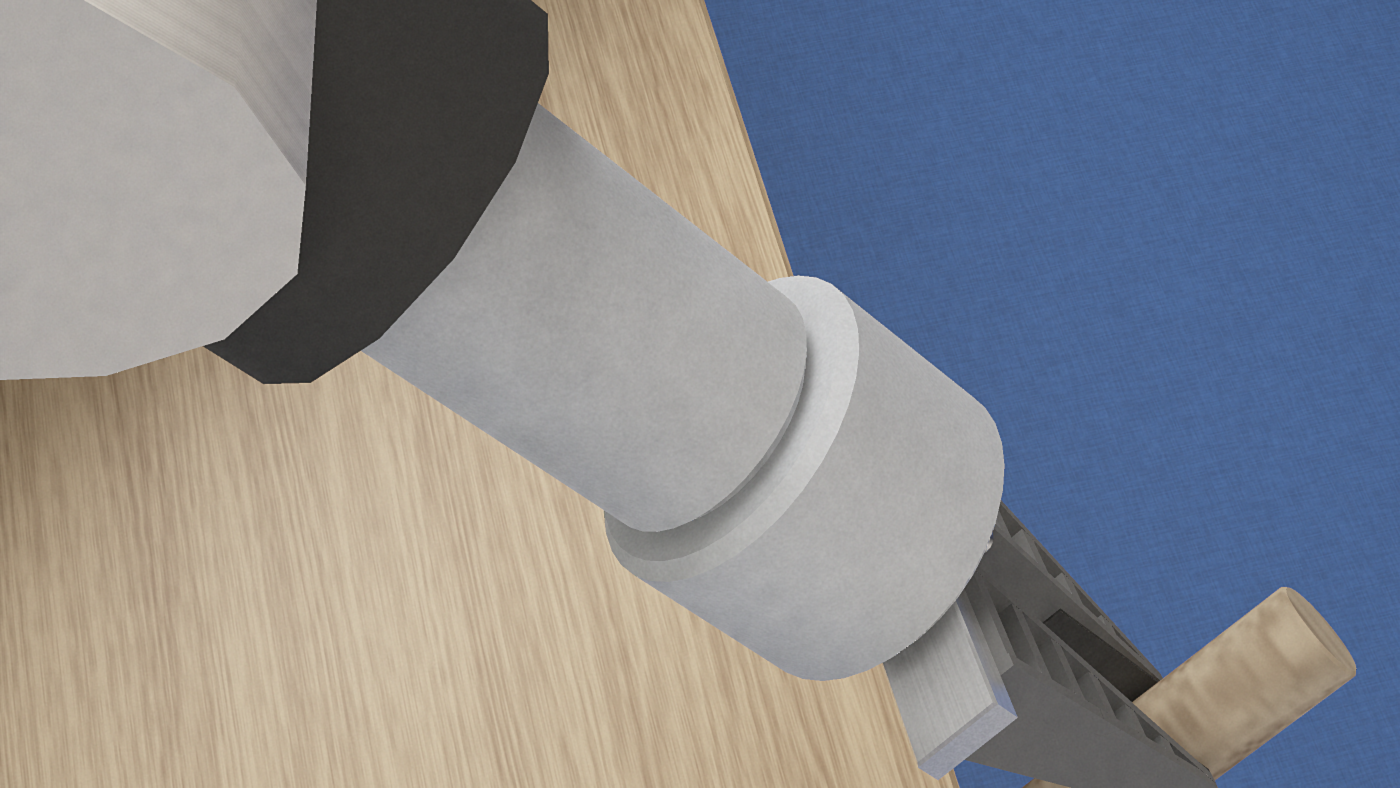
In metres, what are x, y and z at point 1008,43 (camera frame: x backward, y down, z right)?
(-1.526, -0.261, 0.230)

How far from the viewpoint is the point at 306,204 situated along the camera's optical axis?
0.265 m

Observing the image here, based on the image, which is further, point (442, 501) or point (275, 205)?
point (442, 501)

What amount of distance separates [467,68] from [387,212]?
0.023 m

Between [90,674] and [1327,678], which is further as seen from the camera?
[90,674]

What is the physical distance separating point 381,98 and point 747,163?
0.348 meters

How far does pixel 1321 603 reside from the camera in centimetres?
131.3

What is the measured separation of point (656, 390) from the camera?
1.005 ft

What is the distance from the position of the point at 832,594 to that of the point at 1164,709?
103mm

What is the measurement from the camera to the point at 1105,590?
51.84 inches

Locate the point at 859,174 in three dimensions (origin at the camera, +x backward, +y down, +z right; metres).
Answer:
(-1.470, -0.157, 0.114)

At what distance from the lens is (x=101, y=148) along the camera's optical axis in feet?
0.776

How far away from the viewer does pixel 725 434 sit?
0.314 meters

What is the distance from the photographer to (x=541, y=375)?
30.0 cm

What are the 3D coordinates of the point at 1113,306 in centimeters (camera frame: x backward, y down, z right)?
(-141.8, -6.1, 28.6)

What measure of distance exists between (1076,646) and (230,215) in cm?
21.2

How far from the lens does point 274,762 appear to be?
0.518 m

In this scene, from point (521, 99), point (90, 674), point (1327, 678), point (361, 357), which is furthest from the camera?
point (361, 357)

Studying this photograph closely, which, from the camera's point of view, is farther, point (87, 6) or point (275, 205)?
point (275, 205)

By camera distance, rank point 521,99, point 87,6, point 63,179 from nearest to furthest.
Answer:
1. point 87,6
2. point 63,179
3. point 521,99

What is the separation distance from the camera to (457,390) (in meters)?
0.304

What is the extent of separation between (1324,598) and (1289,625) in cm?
97.6

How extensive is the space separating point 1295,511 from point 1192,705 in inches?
39.17
